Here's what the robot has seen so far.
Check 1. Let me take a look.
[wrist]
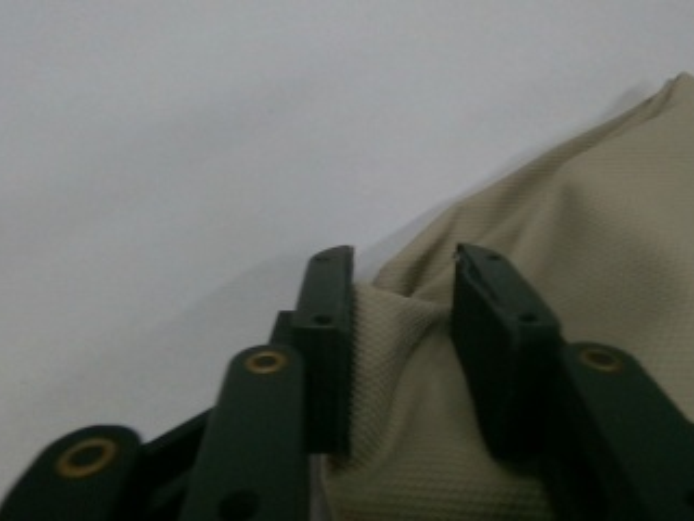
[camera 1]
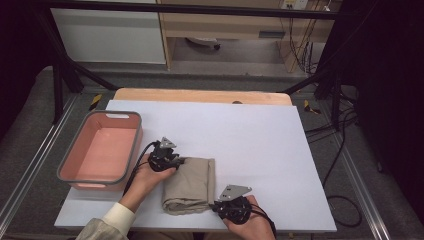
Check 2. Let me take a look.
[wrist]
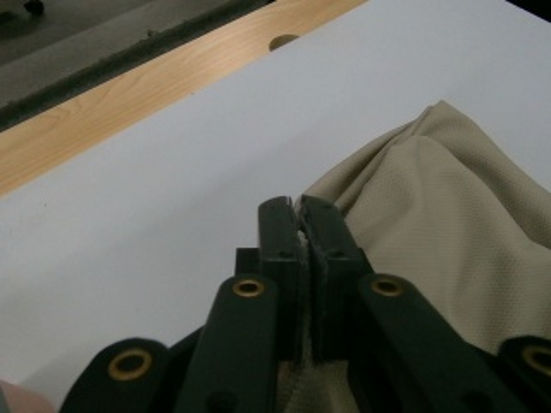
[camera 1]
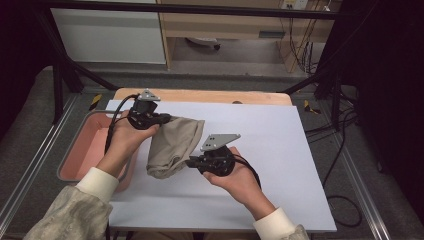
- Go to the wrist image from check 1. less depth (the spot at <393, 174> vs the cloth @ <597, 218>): The cloth @ <597, 218>
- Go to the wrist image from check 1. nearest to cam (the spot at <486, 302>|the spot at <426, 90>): The spot at <486, 302>
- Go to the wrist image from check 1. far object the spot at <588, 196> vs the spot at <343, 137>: The spot at <343, 137>
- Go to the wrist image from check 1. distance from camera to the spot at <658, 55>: 0.163 meters
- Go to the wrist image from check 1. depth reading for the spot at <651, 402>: 0.061 meters
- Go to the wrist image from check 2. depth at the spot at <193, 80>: 0.411 meters
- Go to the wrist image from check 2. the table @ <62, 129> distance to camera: 0.365 meters
